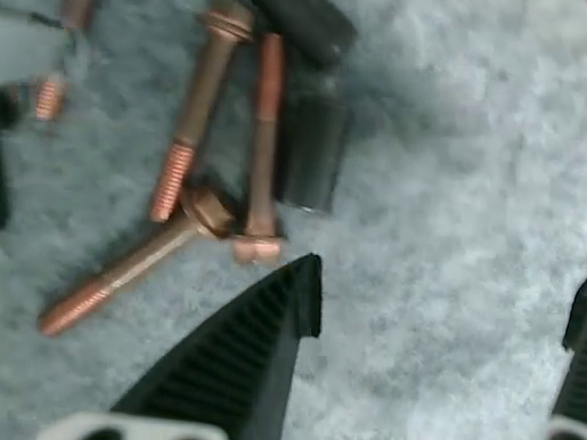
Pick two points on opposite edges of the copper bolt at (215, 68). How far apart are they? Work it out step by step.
Real size ≈ 6.1 cm
Opposite edges: (183, 183), (234, 1)
Size in pixels = √((234 − 183)² + (183 − 1)²) = 189 px
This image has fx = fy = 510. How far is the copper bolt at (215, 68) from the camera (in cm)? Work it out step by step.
Depth = focal length × real size / size in pixels = 510 × 6.1 / 189 = 16.5 cm
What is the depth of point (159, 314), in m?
0.175
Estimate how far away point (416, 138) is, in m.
0.174
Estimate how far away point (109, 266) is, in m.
0.170
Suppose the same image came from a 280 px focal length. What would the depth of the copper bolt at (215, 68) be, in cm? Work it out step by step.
Depth = focal length × real size / size in pixels = 280 × 6.1 / 189 = 9.0 cm
